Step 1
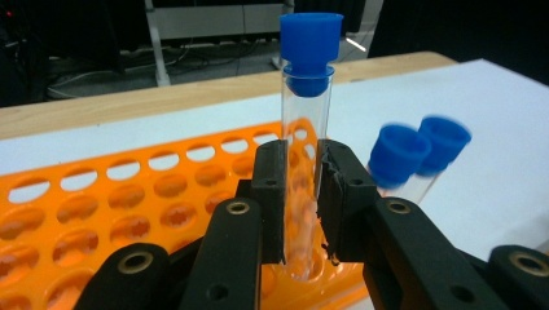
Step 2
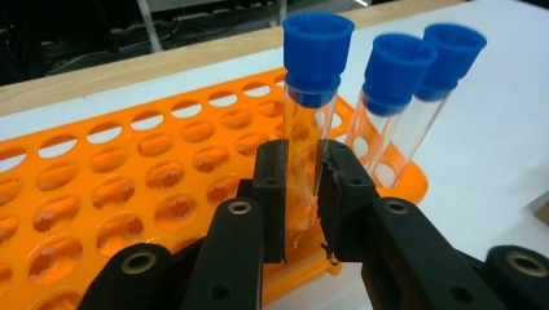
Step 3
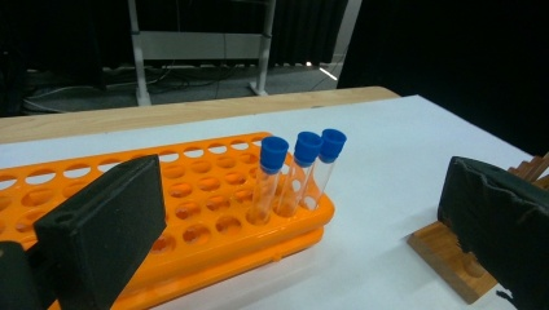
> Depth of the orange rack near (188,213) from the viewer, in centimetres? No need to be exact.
20 cm
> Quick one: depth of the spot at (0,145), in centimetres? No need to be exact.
29 cm
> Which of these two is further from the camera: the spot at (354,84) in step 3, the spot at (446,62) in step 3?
The spot at (354,84) in step 3
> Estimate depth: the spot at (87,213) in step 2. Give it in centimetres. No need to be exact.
12 cm
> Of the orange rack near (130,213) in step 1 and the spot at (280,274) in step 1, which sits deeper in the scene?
The orange rack near (130,213) in step 1
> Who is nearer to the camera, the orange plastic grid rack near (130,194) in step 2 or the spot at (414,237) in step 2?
The spot at (414,237) in step 2
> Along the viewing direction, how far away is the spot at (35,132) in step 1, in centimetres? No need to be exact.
28 cm
